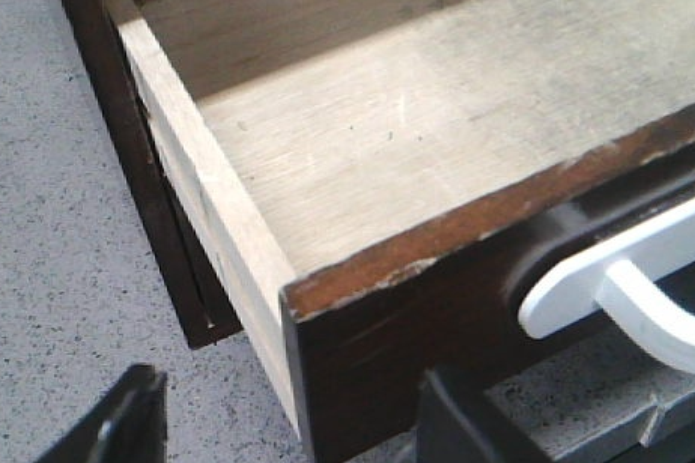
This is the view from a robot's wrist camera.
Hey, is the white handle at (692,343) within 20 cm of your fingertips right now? Yep.
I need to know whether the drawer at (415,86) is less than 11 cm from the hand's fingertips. Nope.
